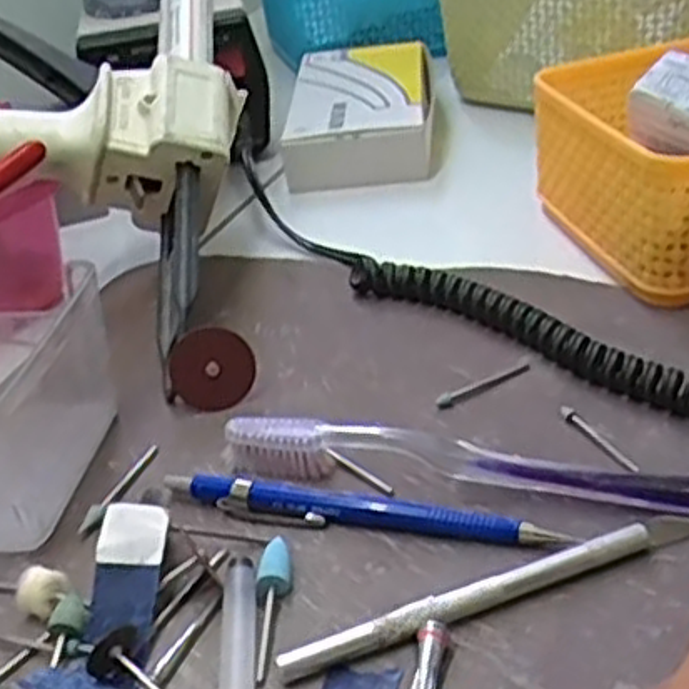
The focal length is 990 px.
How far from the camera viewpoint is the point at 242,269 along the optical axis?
1.564 ft

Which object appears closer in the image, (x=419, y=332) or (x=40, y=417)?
(x=40, y=417)

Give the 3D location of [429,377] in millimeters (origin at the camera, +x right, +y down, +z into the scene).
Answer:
(33, 13, 386)

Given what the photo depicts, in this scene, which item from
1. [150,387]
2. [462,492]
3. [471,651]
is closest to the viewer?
[471,651]

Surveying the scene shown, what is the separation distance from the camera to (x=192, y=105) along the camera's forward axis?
43.5cm

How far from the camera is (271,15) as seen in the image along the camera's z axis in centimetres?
75.4

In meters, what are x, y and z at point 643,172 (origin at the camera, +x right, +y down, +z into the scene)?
(0.114, -0.065, 0.380)

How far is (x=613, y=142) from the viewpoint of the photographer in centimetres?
39.9

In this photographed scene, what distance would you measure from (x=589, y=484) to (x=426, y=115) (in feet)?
0.938

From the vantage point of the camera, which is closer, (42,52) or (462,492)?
(462,492)

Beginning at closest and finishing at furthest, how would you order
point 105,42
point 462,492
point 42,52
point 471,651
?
point 471,651 → point 462,492 → point 42,52 → point 105,42

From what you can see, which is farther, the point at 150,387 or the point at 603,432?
the point at 150,387

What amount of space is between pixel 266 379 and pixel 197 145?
4.16 inches

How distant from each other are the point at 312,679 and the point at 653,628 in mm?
95

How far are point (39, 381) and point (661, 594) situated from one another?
0.670ft

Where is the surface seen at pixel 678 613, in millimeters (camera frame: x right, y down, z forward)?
(93, 75, 270)

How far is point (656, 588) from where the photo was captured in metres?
0.279

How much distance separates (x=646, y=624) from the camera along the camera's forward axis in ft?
0.883

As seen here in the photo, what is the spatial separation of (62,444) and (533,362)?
0.578ft

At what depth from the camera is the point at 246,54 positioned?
56.3 cm

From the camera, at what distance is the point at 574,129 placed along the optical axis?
43.0 centimetres

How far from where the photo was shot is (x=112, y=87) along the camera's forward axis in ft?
1.442

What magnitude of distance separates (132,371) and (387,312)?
110 mm
